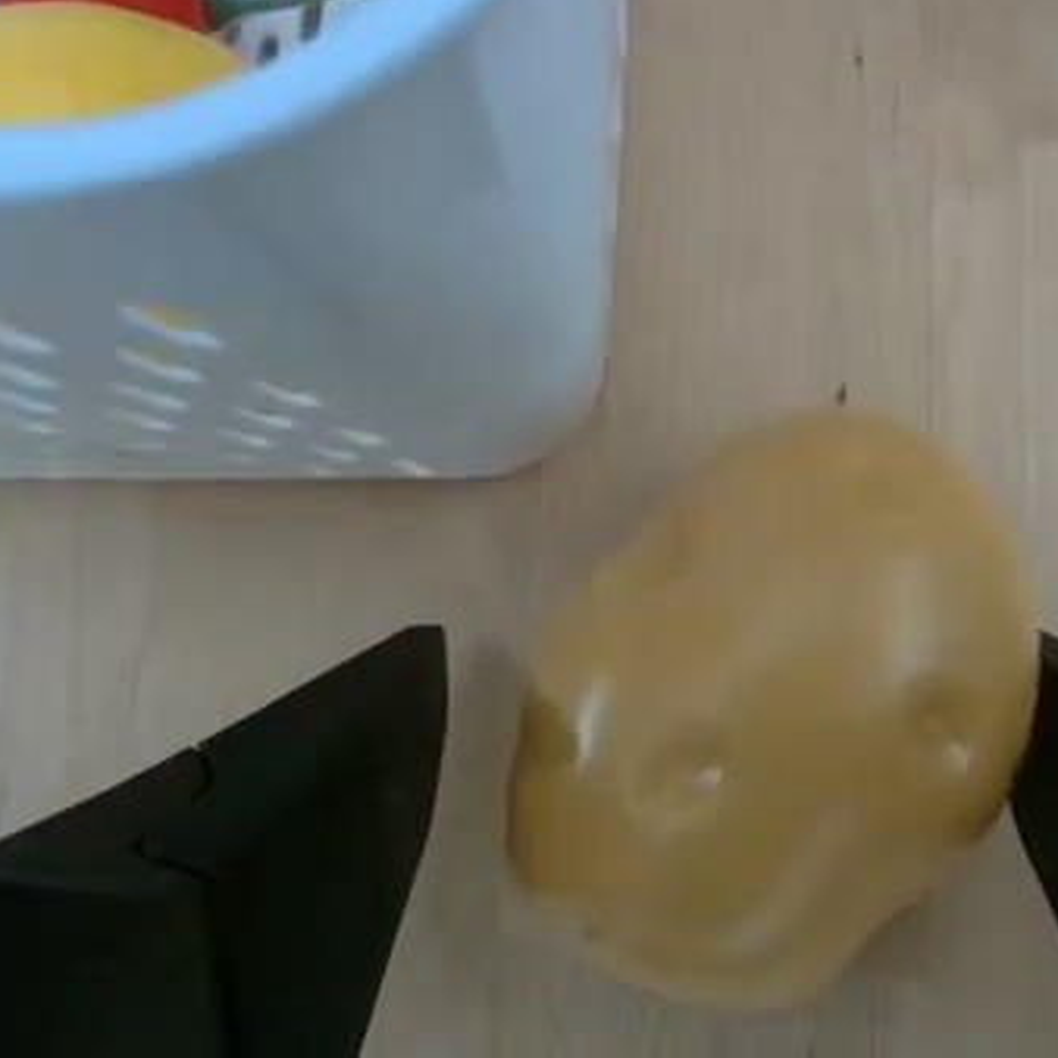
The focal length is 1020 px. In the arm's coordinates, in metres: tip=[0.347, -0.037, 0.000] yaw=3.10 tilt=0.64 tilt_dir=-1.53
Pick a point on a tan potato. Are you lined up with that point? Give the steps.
Tan potato: at (768, 699)
Where the gripper would land if lowered vertically: (719, 681)
Error right in the image ≈ 0.004 m
Error up in the image ≈ -0.004 m
Image right, in the arm's axes = (cos(yaw), sin(yaw)) = (cos(3.10), sin(3.10)) = (-0.999, 0.042)
Image up, in the arm's axes = (-sin(yaw), cos(yaw)) = (-0.042, -0.999)
Move = error right · image right + error up · image up = 0.004 · (-0.999, 0.042) + (-0.004) · (-0.042, -0.999) = (-0.004, 0.004) m
New position = tip + move = (0.347, -0.037) + (-0.004, 0.004) = (0.343, -0.033) m
Length of the move = √((-0.004)² + 0.004²) = 0.006 m
Lined up (within 0.02 m)? 0.006 < 0.02, so yes
